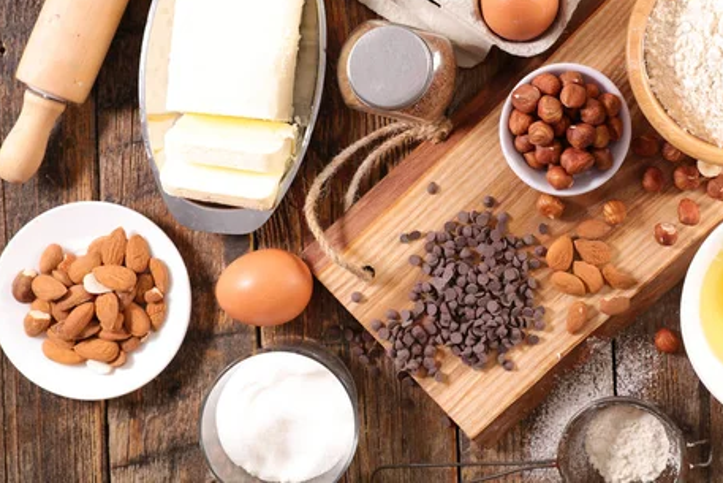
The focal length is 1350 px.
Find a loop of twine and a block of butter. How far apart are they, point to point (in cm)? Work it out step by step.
Loop of twine: pixel (364, 170), depth ≈ 82.2 cm
Block of butter: pixel (234, 37), depth ≈ 79.6 cm
Offset in the image plane ≈ 10.8 cm
Depth offset = 82.2 - 79.6 = 2.6 cm
Straight-line distance = √(offset in the image plane² + depth offset²) = √(10.8² + 2.6²) = 11.1 cm
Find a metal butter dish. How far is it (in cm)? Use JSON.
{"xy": [158, 29], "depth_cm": 82.1}
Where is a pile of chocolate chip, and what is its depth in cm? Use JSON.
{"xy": [467, 296], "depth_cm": 80.5}
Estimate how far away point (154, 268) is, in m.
0.836
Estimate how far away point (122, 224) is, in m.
0.842
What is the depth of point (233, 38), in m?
0.797
